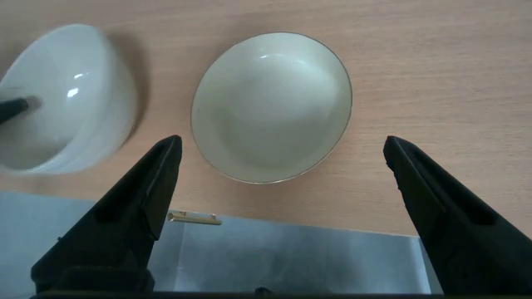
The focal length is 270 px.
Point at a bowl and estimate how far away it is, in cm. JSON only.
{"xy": [272, 104], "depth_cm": 28.9}
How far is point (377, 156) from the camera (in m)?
0.25
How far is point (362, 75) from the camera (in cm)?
26.9
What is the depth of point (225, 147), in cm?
27.2
